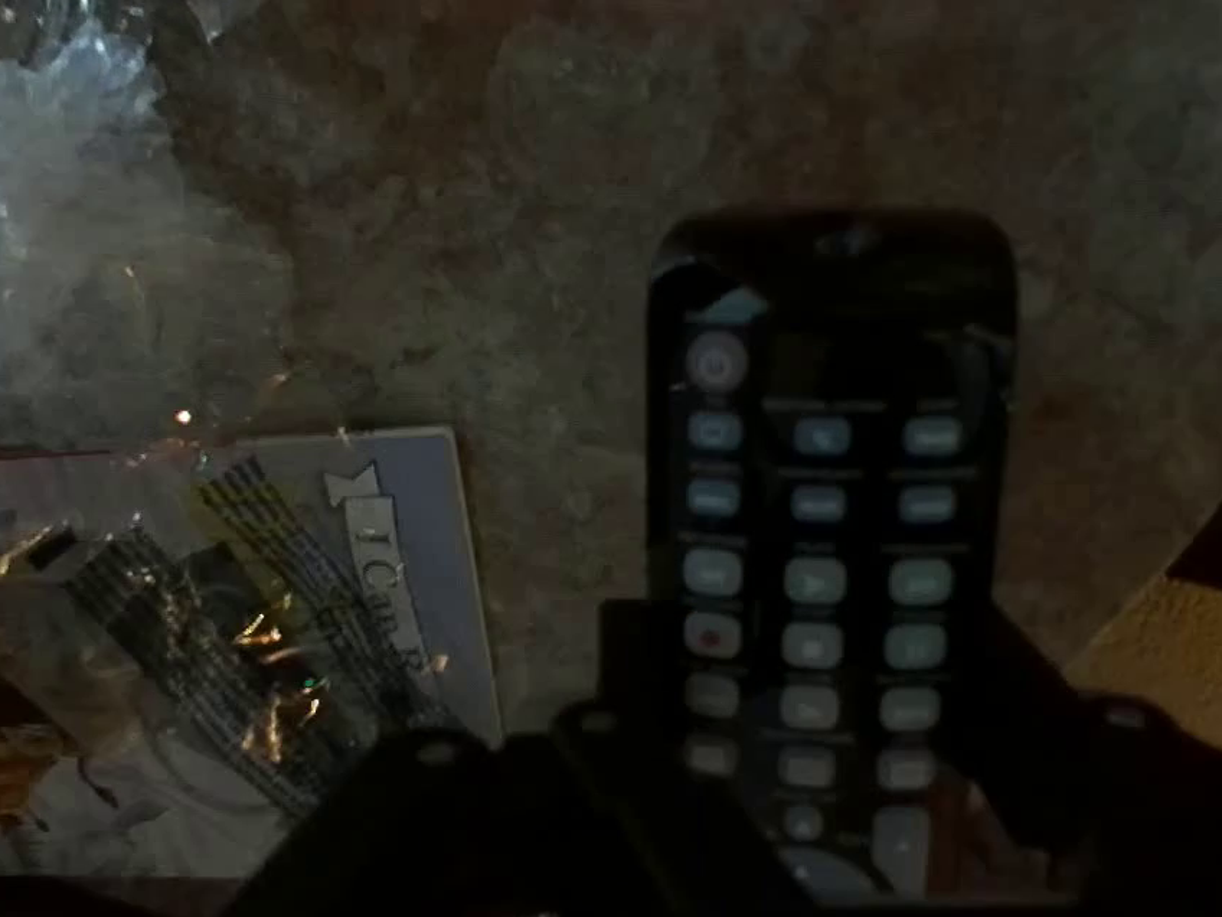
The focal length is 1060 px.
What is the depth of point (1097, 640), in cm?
27.6
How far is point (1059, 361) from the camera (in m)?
0.25
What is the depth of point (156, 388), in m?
0.28
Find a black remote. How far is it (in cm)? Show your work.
Location: (832, 315)
Edges: (649, 556), (992, 556)
Size in pixels = 992 - 649 = 343 px
True size ≈ 4.6 cm
Depth = focal length * true size / size in pixels = 1060 * 4.6 / 343 = 14.2 cm
